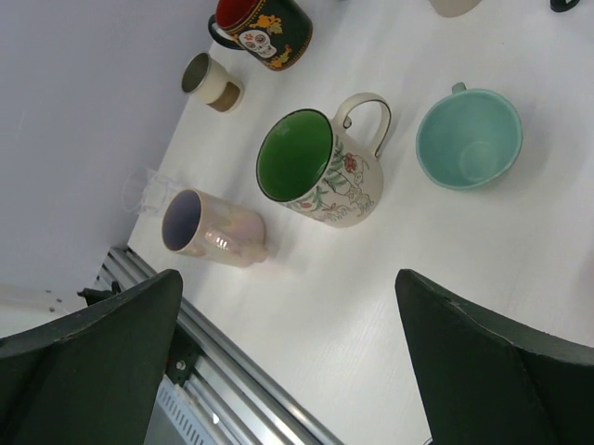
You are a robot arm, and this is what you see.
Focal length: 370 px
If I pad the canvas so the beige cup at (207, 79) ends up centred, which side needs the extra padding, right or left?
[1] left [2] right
[1]
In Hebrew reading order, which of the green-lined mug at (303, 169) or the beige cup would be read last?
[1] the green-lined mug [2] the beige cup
[2]
